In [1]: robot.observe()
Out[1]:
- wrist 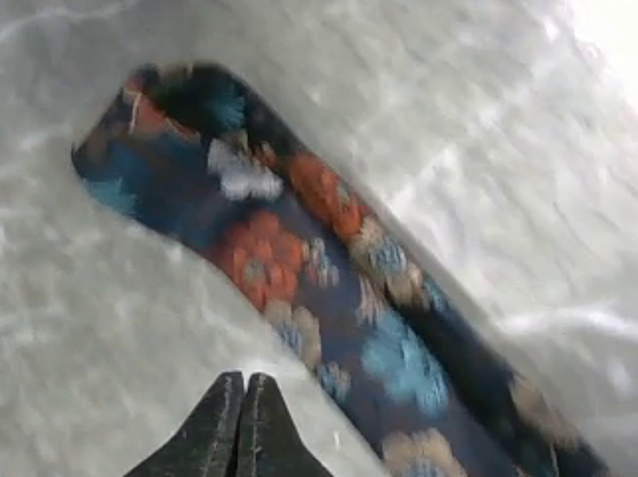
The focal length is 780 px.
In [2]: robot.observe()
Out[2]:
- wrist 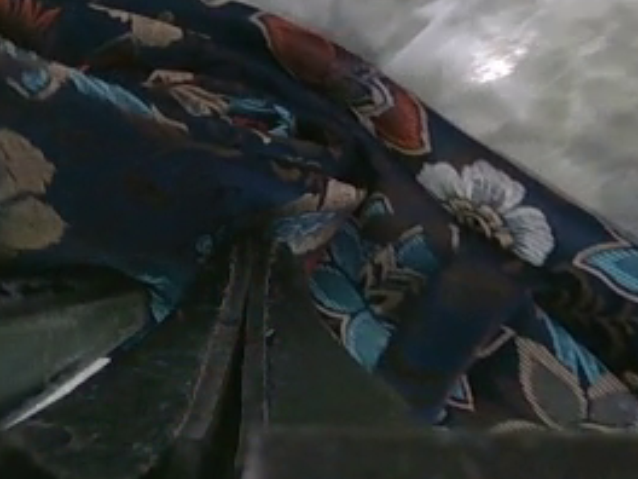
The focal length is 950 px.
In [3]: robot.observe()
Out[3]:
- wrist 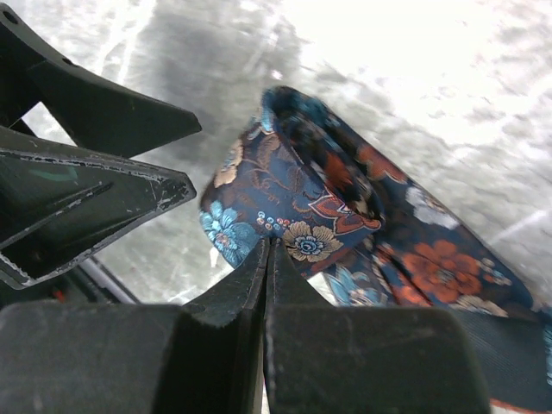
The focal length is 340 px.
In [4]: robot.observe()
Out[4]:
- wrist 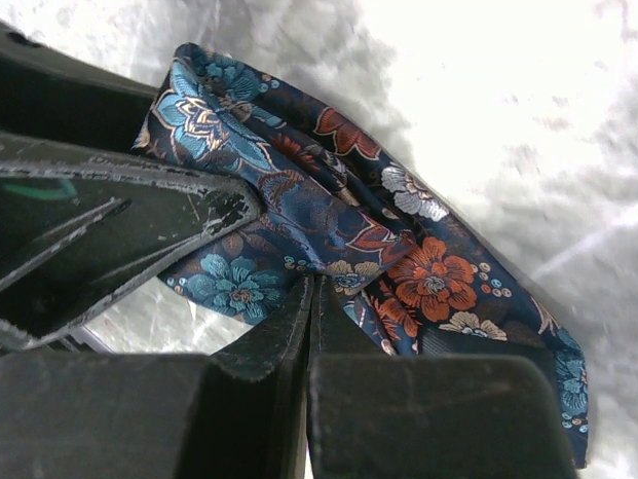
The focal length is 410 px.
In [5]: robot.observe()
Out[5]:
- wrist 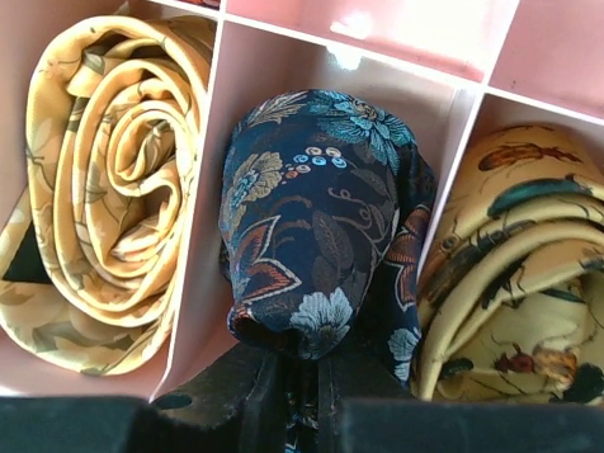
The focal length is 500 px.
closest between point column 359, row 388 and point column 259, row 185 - point column 359, row 388
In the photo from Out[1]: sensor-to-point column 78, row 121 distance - 278 mm
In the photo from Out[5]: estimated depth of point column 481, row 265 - 111 mm
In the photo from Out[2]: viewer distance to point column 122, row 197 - 118 mm
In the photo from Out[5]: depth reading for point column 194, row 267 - 139 mm
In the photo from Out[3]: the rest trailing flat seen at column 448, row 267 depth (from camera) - 156 mm
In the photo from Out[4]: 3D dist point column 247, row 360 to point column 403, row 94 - 98 mm
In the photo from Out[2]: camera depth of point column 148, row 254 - 125 mm
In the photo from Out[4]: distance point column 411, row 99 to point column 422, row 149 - 17 mm
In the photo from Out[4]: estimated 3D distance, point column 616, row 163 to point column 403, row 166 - 61 mm
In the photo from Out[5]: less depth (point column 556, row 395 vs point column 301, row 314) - point column 301, row 314
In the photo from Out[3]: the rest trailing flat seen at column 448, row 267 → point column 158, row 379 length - 153 mm
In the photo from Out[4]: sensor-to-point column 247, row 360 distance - 75 mm
